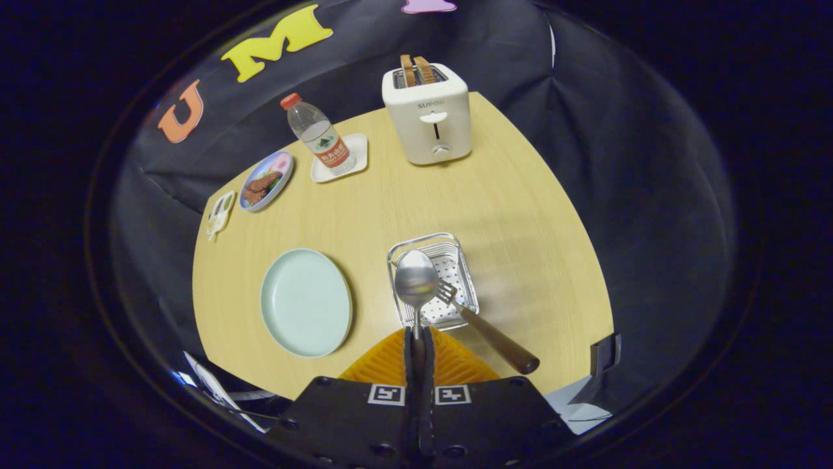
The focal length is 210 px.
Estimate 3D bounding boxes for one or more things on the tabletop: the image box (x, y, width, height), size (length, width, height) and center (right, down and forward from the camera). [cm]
1. light green plate: [261, 249, 91, 109]; [21.3, 19.7, 1.8]; [-19.5, 13.3, 28.8] cm

